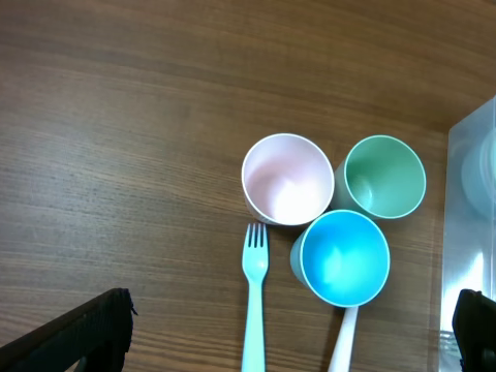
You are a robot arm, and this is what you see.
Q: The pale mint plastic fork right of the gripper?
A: No
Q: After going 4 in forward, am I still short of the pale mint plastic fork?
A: Yes
